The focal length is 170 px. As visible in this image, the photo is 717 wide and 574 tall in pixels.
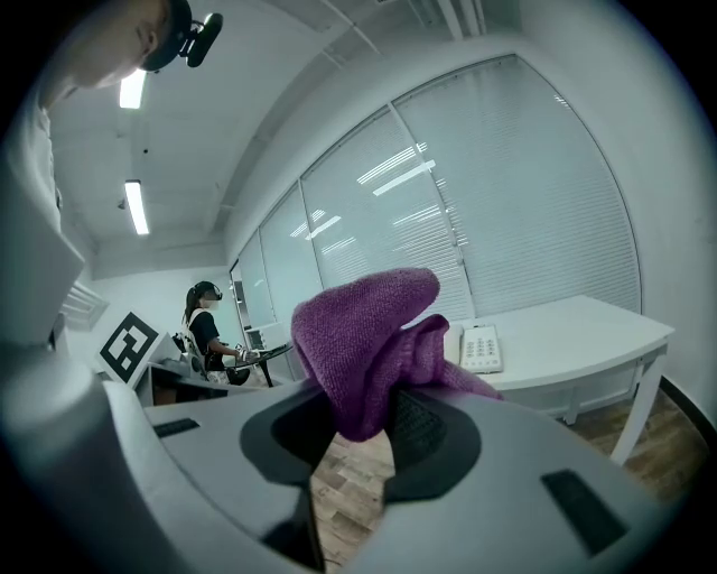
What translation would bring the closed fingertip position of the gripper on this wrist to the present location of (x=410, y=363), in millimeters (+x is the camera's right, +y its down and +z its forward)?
(36, -11, -19)

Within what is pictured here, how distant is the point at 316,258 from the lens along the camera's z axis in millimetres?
1480

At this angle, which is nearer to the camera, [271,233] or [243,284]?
[271,233]

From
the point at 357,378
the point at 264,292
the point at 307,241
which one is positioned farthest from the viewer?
the point at 264,292

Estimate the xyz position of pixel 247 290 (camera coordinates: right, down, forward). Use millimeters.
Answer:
(-1948, 53, 2635)

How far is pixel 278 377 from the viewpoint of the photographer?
2.414 m

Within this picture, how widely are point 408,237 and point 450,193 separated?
0.356 m

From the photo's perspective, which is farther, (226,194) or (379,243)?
(226,194)

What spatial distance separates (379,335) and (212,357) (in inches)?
67.36

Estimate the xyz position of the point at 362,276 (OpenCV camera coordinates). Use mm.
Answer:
(27, -84, 1224)

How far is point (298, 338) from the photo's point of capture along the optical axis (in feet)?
0.302

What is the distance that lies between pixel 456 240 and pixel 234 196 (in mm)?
3601

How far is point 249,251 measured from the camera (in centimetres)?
241.3

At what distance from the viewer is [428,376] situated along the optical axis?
0.279 ft

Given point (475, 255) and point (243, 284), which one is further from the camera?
point (243, 284)

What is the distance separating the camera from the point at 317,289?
4.977ft

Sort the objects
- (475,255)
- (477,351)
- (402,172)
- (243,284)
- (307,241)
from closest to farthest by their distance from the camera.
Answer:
(477,351) → (475,255) → (402,172) → (307,241) → (243,284)

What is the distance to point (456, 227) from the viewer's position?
822 mm

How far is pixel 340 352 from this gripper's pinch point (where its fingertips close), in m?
0.033

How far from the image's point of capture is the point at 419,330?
95mm

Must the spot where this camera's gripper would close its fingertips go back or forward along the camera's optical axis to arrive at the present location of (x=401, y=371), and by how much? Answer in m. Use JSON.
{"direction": "back", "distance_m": 0.019}

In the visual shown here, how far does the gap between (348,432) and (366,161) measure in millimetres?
1423

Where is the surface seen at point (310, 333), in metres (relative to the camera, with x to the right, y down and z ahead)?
(-0.026, 0.025, 0.087)

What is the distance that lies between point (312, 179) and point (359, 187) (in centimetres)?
59.9

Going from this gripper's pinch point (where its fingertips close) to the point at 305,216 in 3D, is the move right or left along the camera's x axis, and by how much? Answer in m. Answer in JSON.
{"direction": "left", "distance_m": 0.502}

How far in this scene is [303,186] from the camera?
59.06 inches

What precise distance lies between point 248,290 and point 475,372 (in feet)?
10.330
